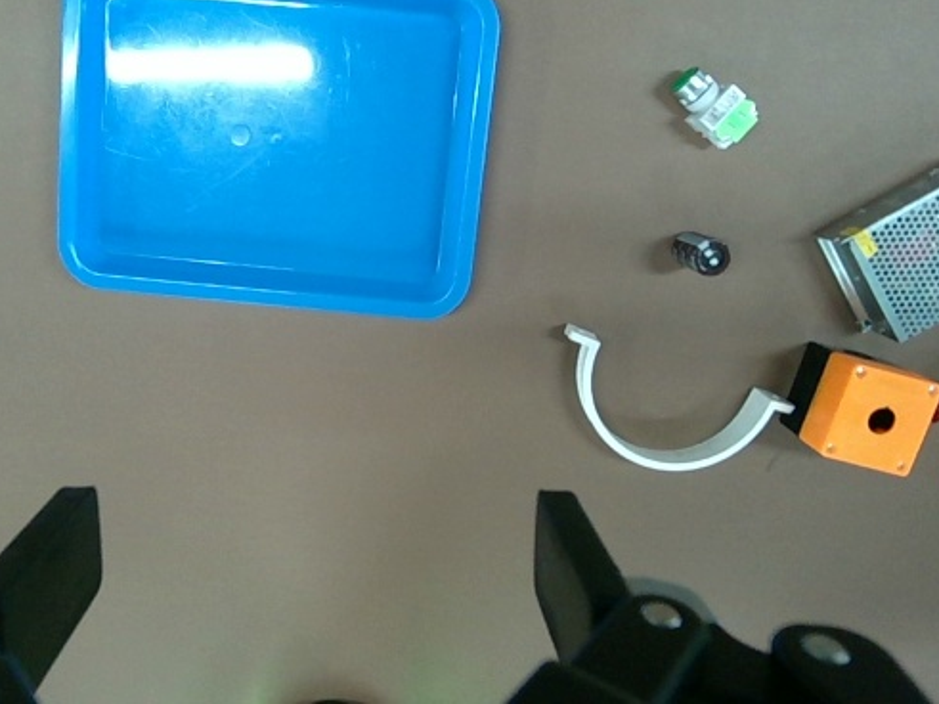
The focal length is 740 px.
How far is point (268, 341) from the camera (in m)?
0.629
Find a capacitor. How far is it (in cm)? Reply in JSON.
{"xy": [698, 253], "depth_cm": 56.4}
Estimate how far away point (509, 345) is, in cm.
62.7
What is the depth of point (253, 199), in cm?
61.1
